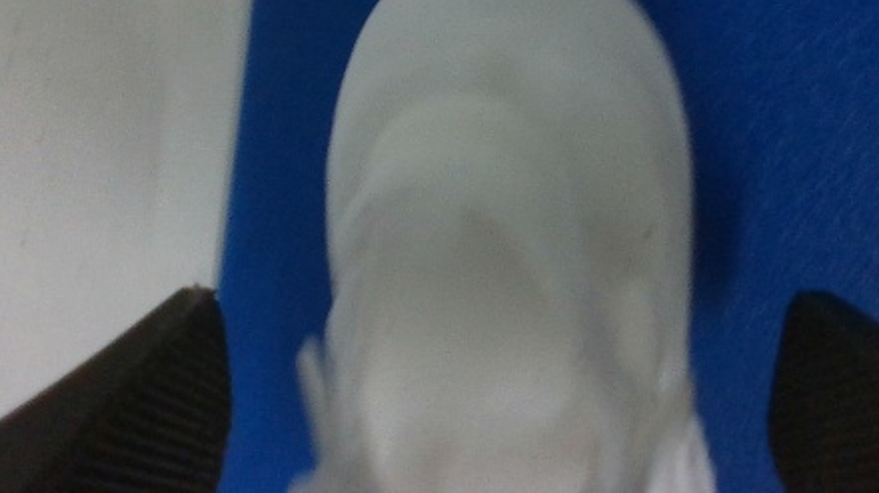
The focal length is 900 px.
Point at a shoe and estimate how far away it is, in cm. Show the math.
Pixel: (504, 174)
Edge pixels: (326, 218), (692, 218)
Span in the image = 692 - 326 = 366 px
Real span ~ 5.2 cm
Distance from the camera = focal length * real span / span in the image = 900 * 5.2 / 366 = 12.8 cm
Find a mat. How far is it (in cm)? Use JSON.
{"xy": [846, 12], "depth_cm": 11.6}
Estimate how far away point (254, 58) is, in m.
0.13
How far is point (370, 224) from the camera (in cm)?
12.2
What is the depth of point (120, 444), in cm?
9.0
